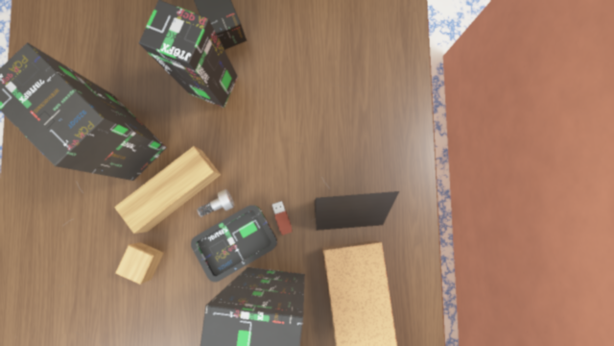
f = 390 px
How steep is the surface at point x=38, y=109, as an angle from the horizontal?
approximately 0 degrees
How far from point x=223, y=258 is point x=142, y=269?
approximately 0.09 metres
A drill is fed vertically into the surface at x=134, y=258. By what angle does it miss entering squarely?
approximately 0 degrees
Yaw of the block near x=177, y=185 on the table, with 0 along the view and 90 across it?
approximately 52 degrees
